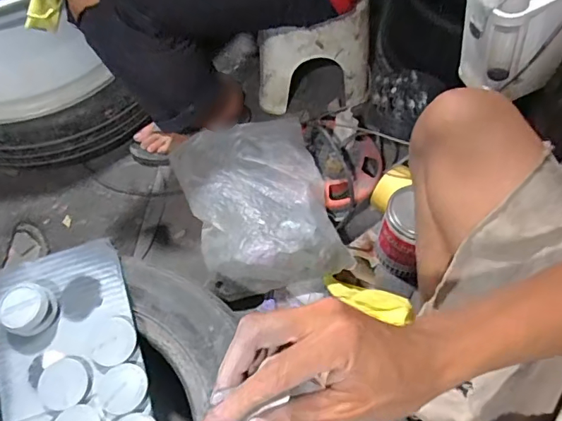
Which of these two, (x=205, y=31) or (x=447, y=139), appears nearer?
(x=447, y=139)

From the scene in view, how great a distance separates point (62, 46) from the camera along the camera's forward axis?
791 mm

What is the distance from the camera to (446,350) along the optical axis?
0.318m

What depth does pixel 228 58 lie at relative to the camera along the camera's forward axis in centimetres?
112.4

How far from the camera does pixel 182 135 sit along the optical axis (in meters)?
0.951

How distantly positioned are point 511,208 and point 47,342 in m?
0.557

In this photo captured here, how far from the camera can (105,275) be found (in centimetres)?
63.5

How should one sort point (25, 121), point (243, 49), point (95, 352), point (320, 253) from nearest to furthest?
point (95, 352)
point (320, 253)
point (25, 121)
point (243, 49)

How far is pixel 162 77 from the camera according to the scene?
2.443 feet

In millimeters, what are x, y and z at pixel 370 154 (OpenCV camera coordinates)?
(164, -103, 872)

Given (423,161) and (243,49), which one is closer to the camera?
(423,161)

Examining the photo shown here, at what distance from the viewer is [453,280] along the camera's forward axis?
479mm

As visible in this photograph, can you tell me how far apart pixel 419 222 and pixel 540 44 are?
285 millimetres

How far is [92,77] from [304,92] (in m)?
0.460

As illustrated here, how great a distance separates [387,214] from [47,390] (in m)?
0.542

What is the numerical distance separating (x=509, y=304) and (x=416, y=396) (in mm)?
100

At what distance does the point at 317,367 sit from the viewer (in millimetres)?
285

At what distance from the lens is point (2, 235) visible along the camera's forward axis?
0.886 meters

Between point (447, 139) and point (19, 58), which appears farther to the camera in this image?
point (19, 58)

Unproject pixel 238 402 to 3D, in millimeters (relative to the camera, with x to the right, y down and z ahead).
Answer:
(-26, 116, 287)

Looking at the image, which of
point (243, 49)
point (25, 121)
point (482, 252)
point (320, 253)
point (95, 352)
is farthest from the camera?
point (243, 49)

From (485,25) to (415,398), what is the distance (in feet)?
1.565

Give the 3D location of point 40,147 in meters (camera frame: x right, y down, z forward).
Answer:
(-0.449, -0.117, 0.887)
